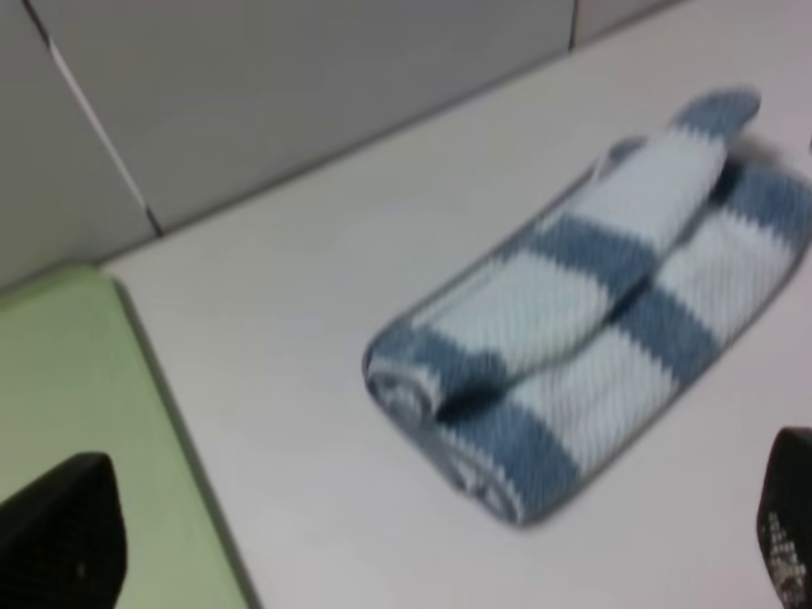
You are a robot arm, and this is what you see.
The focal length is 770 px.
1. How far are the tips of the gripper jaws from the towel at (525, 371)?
Around 34.7 centimeters.
